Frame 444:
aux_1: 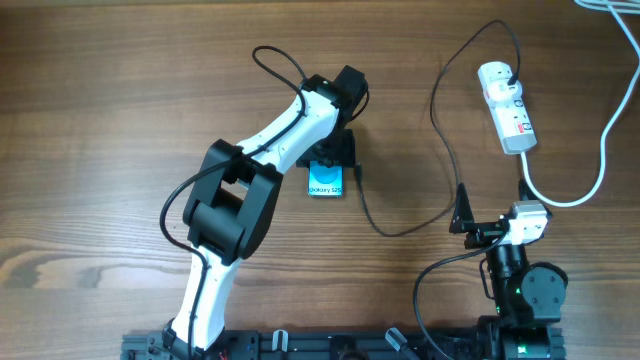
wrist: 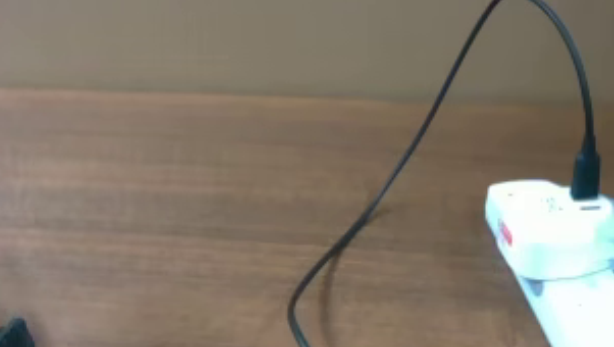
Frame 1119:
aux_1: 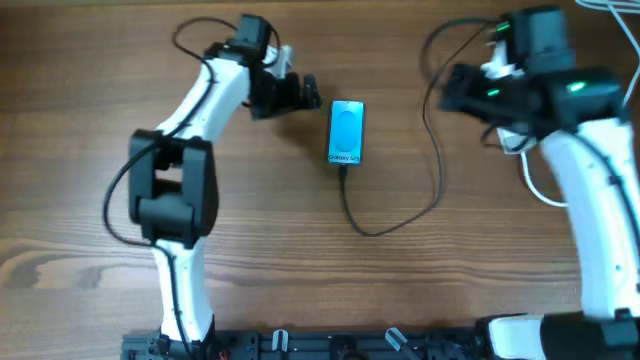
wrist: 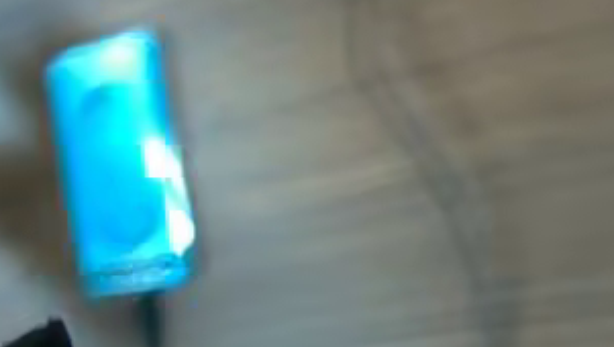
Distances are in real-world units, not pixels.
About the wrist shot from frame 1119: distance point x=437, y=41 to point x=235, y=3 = 0.115 m
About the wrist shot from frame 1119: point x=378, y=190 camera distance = 0.351 m
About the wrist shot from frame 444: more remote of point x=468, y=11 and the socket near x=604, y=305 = Point x=468, y=11
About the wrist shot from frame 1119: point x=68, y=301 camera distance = 0.412 m
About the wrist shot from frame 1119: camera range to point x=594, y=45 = 0.313 m
